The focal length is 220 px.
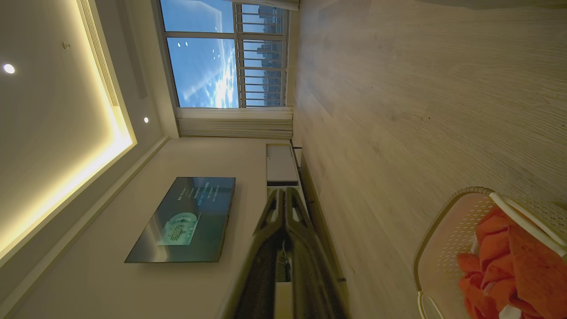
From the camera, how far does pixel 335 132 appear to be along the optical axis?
5.326ft

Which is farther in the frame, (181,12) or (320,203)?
(181,12)

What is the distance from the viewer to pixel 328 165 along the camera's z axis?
182.6cm

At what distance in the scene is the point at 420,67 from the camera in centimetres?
71.7

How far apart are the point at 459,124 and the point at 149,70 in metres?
4.48

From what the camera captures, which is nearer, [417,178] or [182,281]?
[417,178]

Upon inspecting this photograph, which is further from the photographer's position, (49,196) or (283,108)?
(283,108)

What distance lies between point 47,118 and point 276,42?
333.8 cm

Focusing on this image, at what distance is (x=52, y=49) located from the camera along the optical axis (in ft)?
7.82

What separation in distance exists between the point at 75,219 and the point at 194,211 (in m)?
1.32

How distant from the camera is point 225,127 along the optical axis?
4100mm

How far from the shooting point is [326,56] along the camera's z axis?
184.4 cm

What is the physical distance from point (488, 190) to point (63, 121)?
3654mm

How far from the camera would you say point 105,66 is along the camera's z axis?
9.726ft

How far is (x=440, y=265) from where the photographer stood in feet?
1.64

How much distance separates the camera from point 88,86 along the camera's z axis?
2867 millimetres

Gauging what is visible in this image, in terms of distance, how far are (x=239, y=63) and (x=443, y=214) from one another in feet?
13.87

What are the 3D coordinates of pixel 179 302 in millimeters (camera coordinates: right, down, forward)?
(-721, 992, 1516)

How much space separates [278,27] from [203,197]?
311.8 cm

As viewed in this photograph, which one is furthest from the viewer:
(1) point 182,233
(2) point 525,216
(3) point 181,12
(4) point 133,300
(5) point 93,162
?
(3) point 181,12

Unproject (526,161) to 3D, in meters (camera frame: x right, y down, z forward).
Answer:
(0.475, 0.004, 0.414)

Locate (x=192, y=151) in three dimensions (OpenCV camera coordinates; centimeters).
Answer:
(-147.3, -13.6, 360.1)

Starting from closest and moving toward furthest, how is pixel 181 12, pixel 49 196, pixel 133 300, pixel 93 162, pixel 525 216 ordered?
pixel 525 216
pixel 133 300
pixel 49 196
pixel 93 162
pixel 181 12
